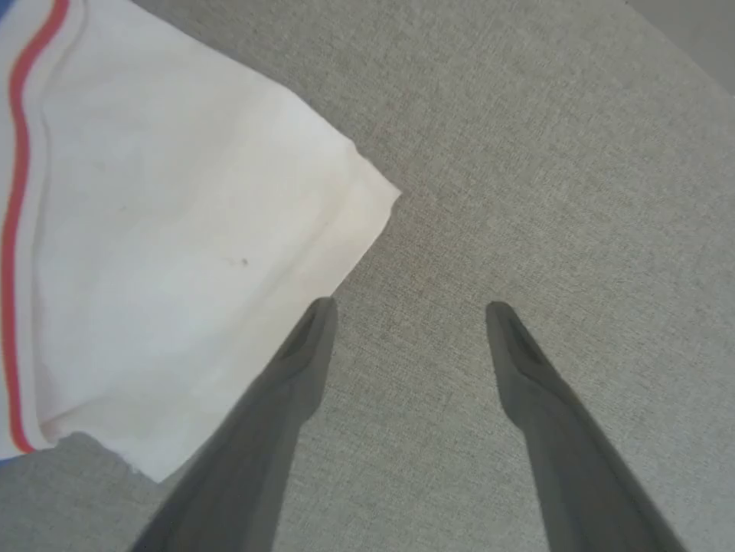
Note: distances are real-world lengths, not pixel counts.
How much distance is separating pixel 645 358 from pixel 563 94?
0.12 metres

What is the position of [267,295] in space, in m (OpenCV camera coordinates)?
(-0.036, 0.007, 0.141)

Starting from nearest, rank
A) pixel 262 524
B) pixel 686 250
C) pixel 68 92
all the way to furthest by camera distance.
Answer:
pixel 262 524 < pixel 68 92 < pixel 686 250

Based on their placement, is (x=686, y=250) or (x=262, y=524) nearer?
(x=262, y=524)

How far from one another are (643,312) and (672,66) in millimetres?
110

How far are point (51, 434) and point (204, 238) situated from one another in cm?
9.2

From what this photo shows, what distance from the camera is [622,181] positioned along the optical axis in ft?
0.49

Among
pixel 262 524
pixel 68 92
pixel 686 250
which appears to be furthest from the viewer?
pixel 686 250

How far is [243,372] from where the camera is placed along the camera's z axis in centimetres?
14.4

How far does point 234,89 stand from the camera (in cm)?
13.4

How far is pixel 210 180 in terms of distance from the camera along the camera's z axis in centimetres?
13.6

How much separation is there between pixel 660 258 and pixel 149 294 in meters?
0.21

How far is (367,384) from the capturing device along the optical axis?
14.7cm

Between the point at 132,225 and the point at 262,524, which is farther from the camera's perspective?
the point at 132,225

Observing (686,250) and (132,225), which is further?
(686,250)

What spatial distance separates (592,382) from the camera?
15.6 cm

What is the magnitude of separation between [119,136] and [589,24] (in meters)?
0.19

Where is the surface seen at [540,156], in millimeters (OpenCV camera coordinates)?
(70, -48, 147)

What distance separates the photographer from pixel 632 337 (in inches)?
6.15

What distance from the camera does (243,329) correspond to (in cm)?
14.2

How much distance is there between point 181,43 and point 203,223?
0.06 m

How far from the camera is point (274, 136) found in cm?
13.7

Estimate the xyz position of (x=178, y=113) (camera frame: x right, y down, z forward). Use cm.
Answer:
(-6.5, -5.6, 13.4)
